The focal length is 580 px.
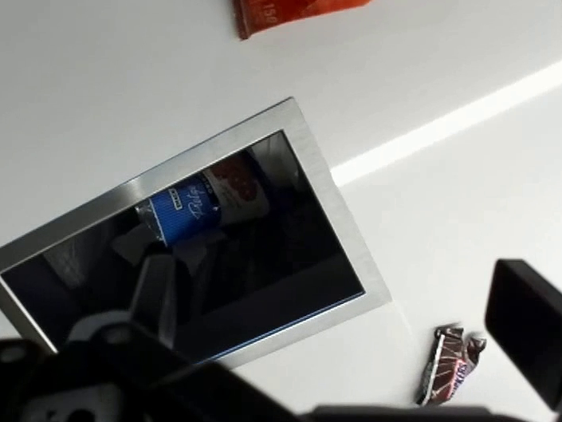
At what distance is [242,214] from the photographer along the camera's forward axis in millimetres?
449

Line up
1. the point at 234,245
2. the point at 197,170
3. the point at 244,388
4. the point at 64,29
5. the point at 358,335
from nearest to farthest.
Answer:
the point at 244,388 < the point at 64,29 < the point at 197,170 < the point at 234,245 < the point at 358,335

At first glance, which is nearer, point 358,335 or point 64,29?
point 64,29

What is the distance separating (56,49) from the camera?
39.0 cm

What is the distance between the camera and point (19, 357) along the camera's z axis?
3.97 inches

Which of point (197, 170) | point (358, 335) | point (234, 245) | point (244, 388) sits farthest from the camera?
point (358, 335)

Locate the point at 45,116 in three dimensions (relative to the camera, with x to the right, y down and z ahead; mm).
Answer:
(-169, -68, 407)

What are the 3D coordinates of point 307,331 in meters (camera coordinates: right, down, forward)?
(0.021, 0.101, 0.491)

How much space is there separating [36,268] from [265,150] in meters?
0.208

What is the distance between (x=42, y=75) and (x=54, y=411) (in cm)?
34.2

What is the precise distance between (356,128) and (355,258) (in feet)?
0.347

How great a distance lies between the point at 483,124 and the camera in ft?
1.433

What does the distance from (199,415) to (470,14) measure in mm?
385

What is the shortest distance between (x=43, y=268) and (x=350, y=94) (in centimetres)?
27.3

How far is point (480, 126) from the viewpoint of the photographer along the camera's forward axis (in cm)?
43.7

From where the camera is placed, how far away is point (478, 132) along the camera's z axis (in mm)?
438

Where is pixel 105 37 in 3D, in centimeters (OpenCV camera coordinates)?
(-12.0, -11.8, 39.0)

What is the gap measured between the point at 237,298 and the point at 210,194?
9.4 cm

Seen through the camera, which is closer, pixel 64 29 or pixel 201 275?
pixel 64 29

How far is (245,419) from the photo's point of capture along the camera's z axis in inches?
3.32

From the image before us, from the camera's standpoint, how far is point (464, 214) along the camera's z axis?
463 mm

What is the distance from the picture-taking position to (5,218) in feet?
1.427

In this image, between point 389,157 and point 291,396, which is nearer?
point 389,157
